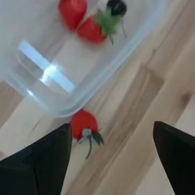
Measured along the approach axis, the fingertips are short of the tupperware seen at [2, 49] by 4.4 inches.
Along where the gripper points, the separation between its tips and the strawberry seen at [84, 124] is 2.8 inches.
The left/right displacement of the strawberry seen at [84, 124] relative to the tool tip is 0.9 inches to the left.
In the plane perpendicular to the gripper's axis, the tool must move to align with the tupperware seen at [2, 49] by 4.7 inches to the left and 1.6 inches up.
